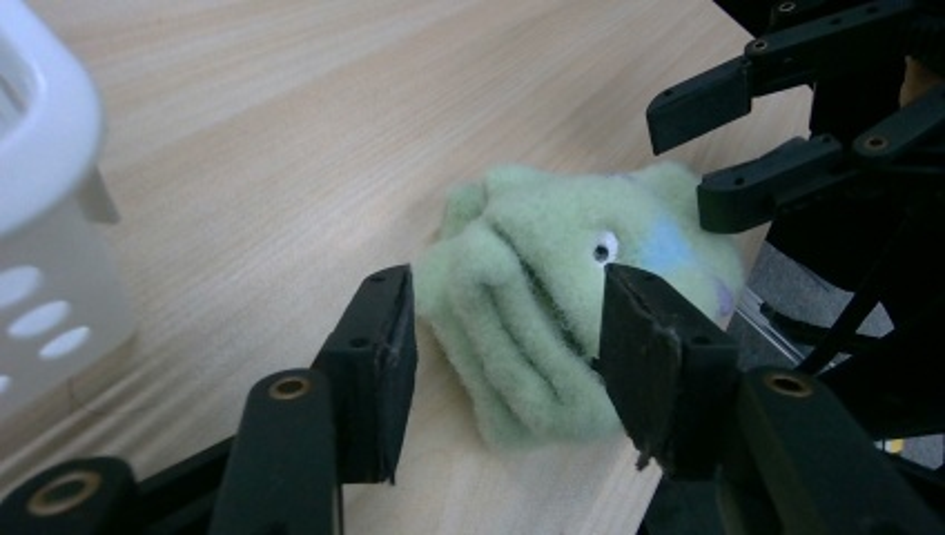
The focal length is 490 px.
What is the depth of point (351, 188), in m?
0.170
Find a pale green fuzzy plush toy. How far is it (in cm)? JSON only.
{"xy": [540, 226], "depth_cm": 12.9}
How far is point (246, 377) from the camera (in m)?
0.130
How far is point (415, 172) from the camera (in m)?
0.184
